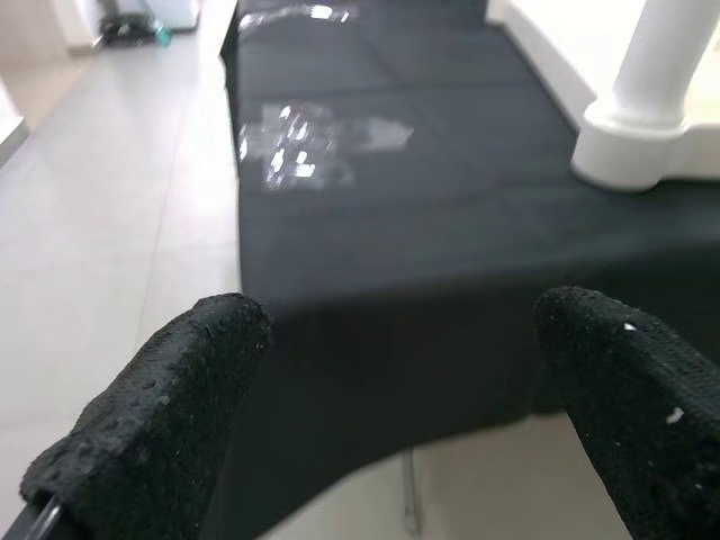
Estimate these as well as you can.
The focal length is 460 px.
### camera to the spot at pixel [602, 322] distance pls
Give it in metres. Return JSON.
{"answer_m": 0.079}

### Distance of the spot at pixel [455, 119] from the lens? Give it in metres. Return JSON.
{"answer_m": 0.410}

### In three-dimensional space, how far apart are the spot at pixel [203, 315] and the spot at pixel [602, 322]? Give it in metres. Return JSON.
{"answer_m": 0.070}

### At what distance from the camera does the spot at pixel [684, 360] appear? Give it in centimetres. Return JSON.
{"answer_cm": 6.7}

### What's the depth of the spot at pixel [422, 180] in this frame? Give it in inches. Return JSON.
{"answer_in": 13.1}

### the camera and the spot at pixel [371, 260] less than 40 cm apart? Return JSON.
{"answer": true}

